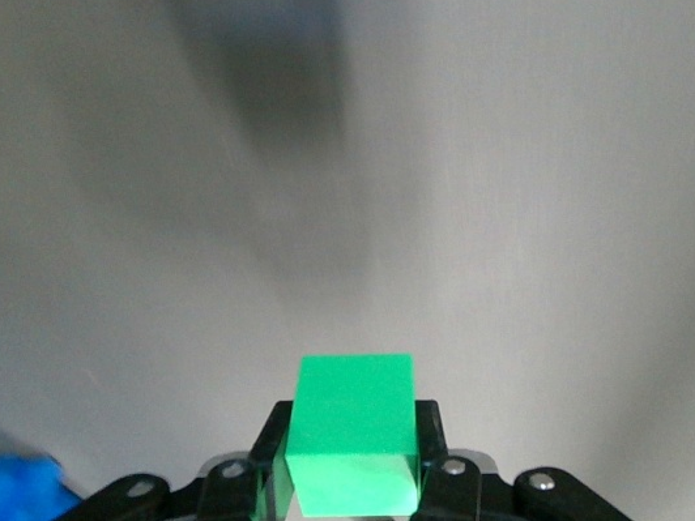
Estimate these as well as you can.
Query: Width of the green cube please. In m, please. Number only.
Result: 0.03
